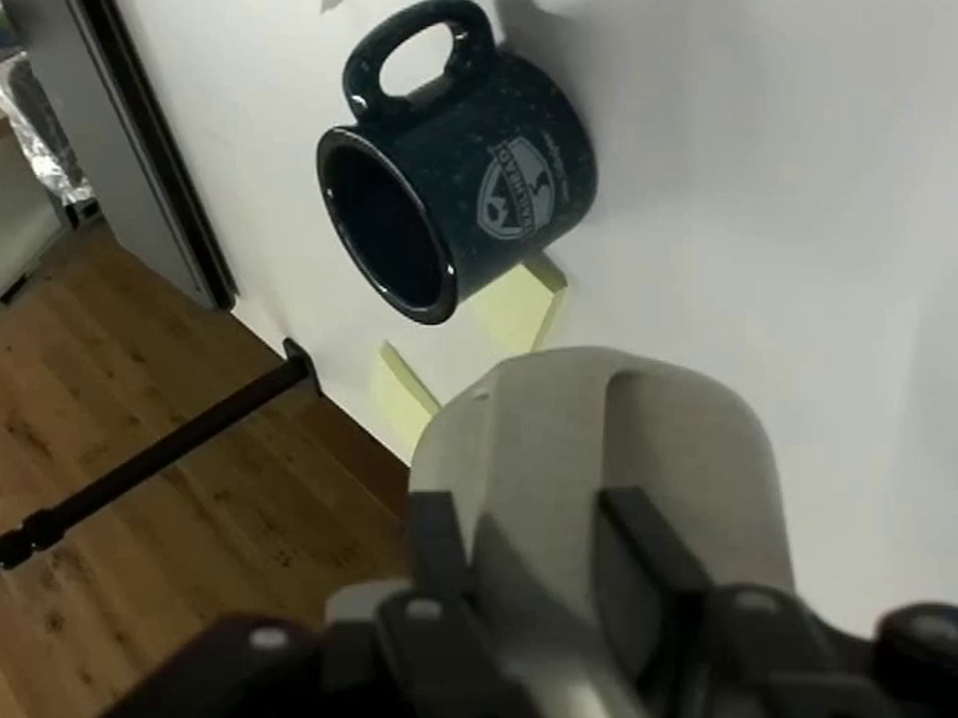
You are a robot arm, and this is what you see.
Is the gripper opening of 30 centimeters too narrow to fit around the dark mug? Nope
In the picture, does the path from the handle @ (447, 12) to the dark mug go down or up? Down
